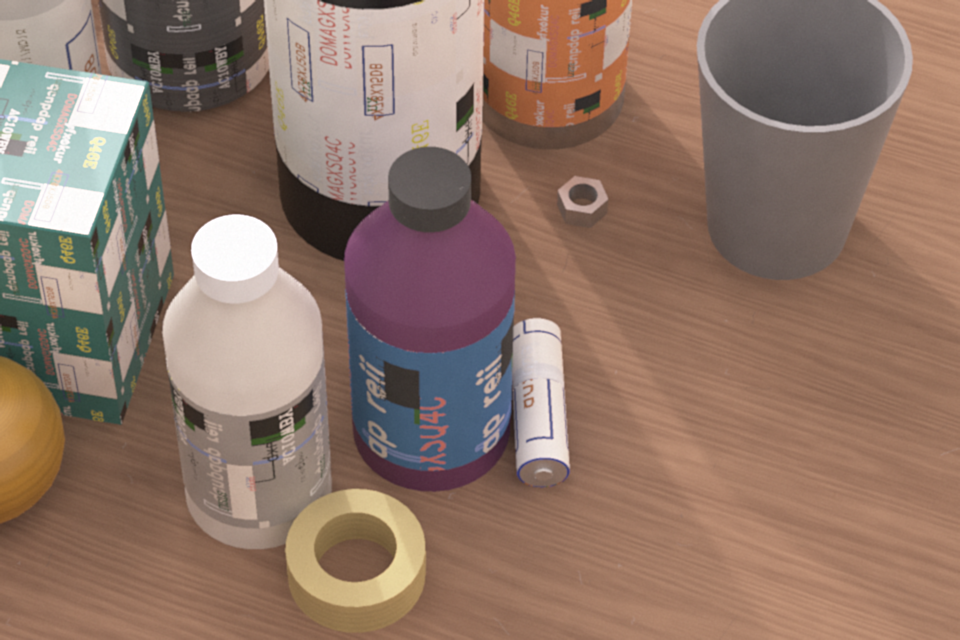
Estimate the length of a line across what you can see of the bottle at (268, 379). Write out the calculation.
True size ≈ 5.7 cm
Endpoints: (170, 387), (324, 376)
Size in the image = √((324 − 170)² + (387 − 376)²) = 154 px
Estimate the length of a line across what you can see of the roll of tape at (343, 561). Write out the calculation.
True size ≈ 5.3 cm
Endpoints: (286, 561), (424, 561)
Size in the image = 424 − 286 = 138 px
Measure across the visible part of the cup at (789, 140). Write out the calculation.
True size ≈ 7.4 cm
Endpoints: (702, 140), (884, 140)
Size in the image = 884 − 702 = 182 px
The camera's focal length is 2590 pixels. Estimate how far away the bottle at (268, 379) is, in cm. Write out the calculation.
Distance from the camera = focal length × true size / size in the image = 2590 × 5.7 / 154 = 95.9 cm
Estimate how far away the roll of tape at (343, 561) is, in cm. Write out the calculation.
Distance from the camera = focal length × true size / size in the image = 2590 × 5.3 / 138 = 99.5 cm
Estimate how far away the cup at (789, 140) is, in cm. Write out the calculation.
Distance from the camera = focal length × true size / size in the image = 2590 × 7.4 / 182 = 105.3 cm
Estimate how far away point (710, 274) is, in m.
1.11
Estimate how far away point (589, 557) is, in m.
1.02
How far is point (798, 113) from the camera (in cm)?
111.2
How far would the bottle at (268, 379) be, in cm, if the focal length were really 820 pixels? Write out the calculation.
Distance from the camera = focal length × true size / size in the image = 820 × 5.7 / 154 = 30.4 cm
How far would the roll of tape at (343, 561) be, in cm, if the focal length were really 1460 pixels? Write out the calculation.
Distance from the camera = focal length × true size / size in the image = 1460 × 5.3 / 138 = 56.1 cm
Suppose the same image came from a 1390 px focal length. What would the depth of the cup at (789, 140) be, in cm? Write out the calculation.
Distance from the camera = focal length × true size / size in the image = 1390 × 7.4 / 182 = 56.5 cm
